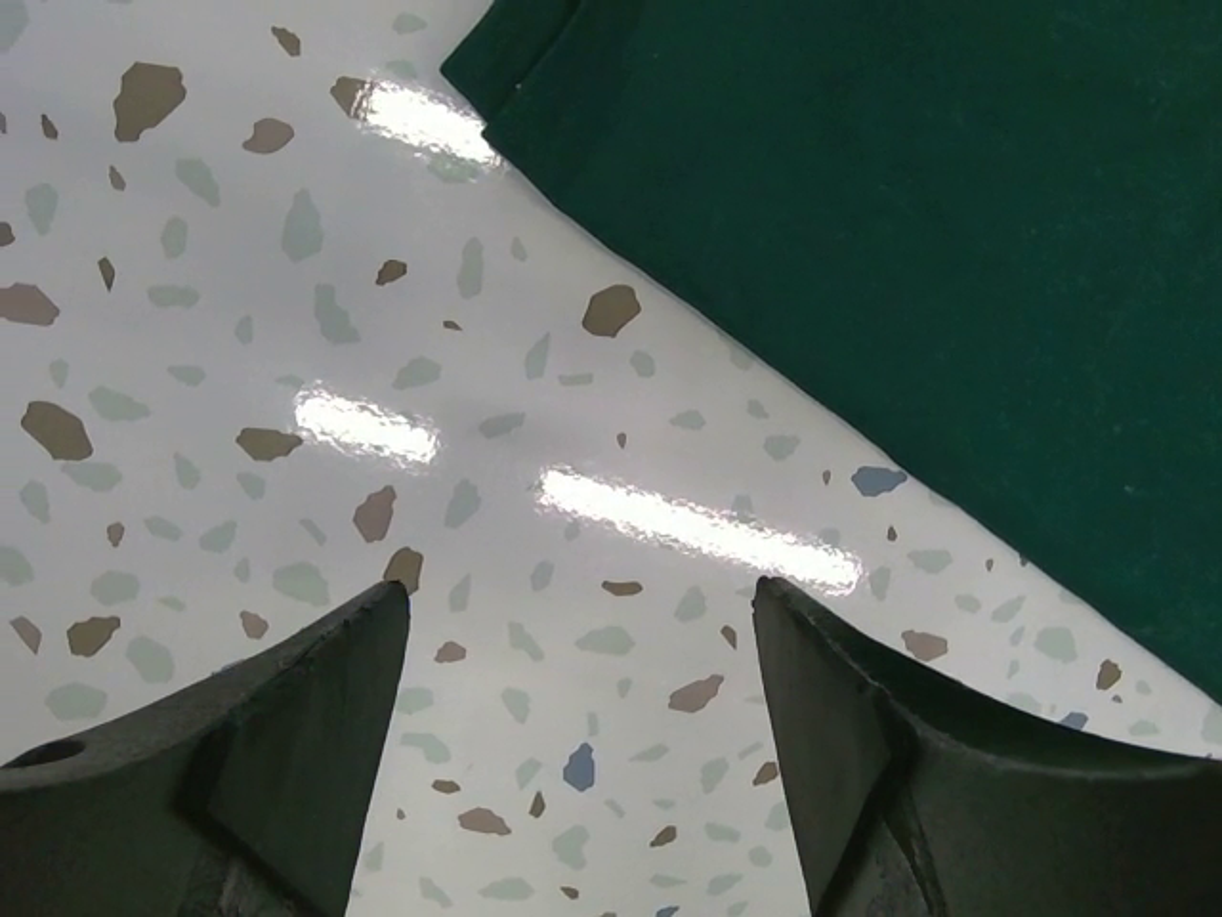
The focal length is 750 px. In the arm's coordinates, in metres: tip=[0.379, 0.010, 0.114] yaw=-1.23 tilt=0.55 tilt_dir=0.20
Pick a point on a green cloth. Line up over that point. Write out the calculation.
Green cloth: pixel (948, 205)
Spot straight below the gripper: (568, 450)
Gap right in the image: about 0.119 m
Gap up in the image: about 0.078 m
Image right, in the arm's axes = (cos(yaw), sin(yaw)) = (cos(-1.23), sin(-1.23)) = (0.334, -0.942)
Image up, in the arm's axes = (-sin(yaw), cos(yaw)) = (0.942, 0.334)
Move = gap right * image right + gap up * image up = 0.119 * (0.334, -0.942) + 0.078 * (0.942, 0.334) = (0.113, -0.086) m
Goal = tip + move = (0.379, 0.010) + (0.113, -0.086) = (0.492, -0.076) m
Distance to move = sqrt(0.113^2 + (-0.086)^2) = 0.142 m
Lined up to begin with (within 0.02 m)? 0.142 >= 0.02, so no
